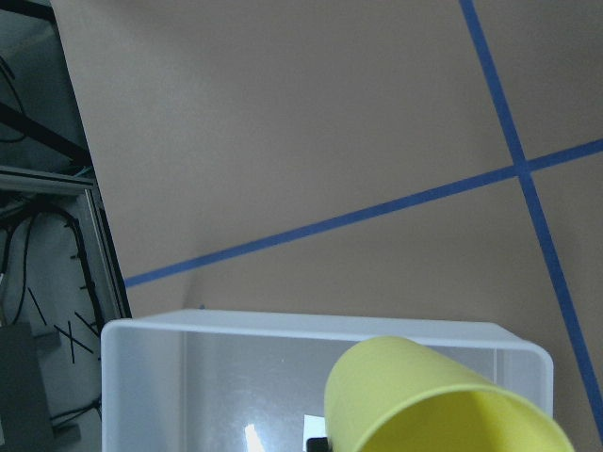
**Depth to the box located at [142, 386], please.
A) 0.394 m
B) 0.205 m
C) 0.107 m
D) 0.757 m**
A) 0.394 m

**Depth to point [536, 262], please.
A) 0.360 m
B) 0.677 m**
A) 0.360 m

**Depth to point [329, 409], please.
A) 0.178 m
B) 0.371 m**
A) 0.178 m

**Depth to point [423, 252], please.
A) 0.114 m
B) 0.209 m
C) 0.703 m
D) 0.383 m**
D) 0.383 m

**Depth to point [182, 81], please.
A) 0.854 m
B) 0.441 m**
B) 0.441 m

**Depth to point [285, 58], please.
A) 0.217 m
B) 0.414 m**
B) 0.414 m

